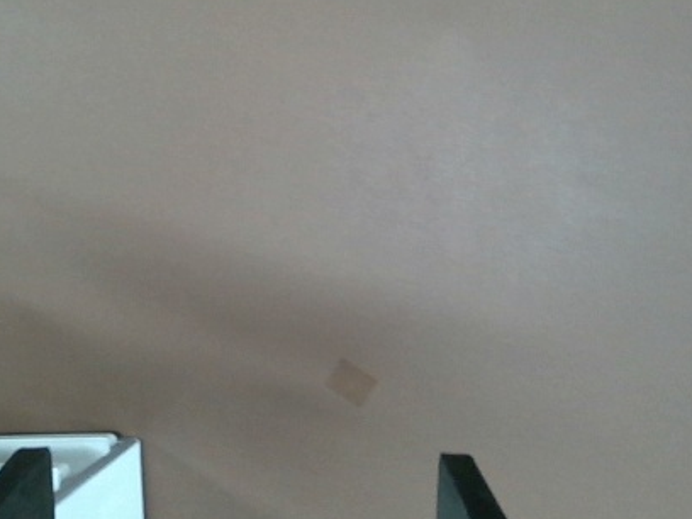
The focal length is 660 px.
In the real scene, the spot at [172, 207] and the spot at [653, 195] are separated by 33 centimeters, point to point.
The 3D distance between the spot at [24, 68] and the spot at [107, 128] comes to 8 centimeters.
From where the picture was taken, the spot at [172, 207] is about 47 centimeters away.
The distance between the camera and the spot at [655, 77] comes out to 44 centimeters.
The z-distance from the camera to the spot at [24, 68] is 47 centimeters.
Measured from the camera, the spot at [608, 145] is 44 centimeters away.
